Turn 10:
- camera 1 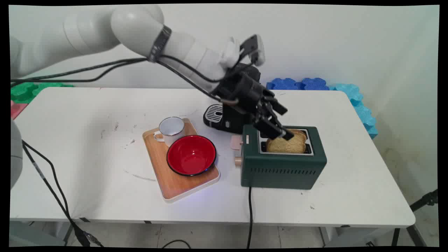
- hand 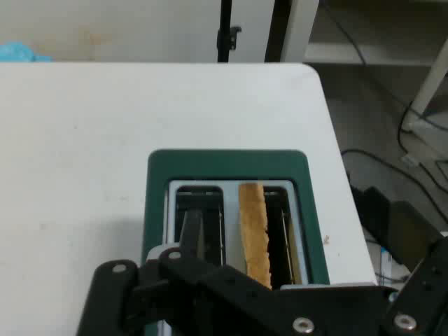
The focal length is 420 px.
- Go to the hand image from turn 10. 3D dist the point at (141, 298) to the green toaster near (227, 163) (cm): 20.3
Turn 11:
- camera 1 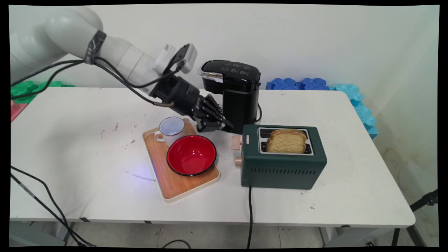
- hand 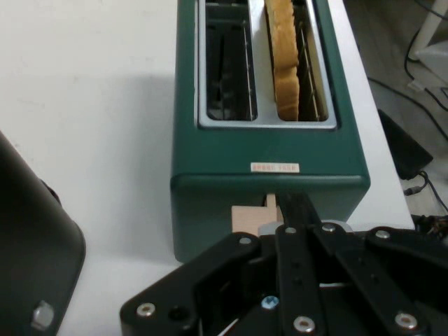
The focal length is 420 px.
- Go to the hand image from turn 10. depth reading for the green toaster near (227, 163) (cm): 32.2
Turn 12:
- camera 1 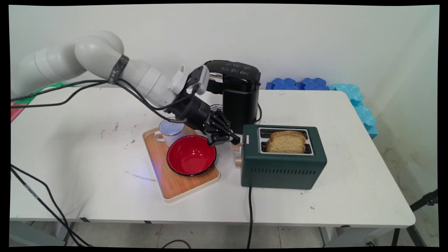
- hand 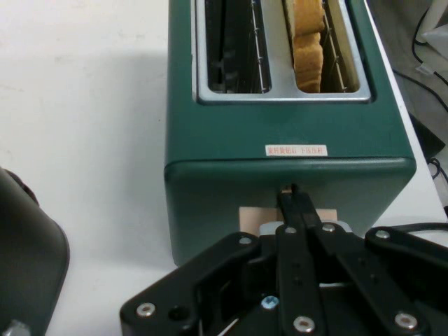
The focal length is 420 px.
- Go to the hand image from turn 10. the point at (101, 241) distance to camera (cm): 44.8
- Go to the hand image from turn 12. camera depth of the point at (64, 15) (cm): 47.1
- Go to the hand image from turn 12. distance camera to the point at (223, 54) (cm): 35.6
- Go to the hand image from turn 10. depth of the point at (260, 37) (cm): 115.9
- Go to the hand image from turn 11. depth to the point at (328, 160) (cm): 26.6
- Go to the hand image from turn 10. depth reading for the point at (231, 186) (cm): 31.1
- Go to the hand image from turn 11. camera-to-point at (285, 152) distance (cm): 26.7
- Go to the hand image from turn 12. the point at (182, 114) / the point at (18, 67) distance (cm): 29.1
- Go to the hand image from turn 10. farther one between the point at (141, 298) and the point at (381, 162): point at (381, 162)
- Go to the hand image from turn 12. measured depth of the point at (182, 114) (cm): 21.4
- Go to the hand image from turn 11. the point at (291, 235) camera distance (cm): 14.1
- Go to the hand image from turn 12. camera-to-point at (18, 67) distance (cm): 42.7
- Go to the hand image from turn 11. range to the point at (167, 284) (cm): 12.1
